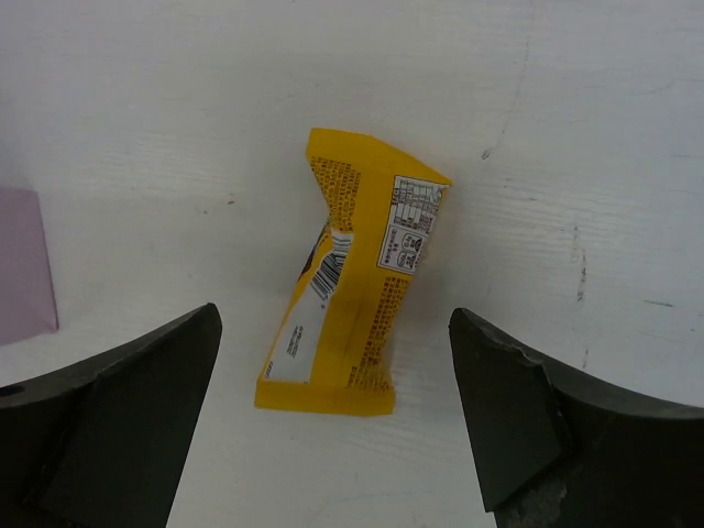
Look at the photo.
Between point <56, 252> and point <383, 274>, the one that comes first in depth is point <383, 274>.
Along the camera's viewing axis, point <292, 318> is 19 centimeters out.
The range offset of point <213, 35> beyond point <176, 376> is 9 centimeters.
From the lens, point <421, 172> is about 18 centimeters away.
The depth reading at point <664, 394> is 18 centimeters.
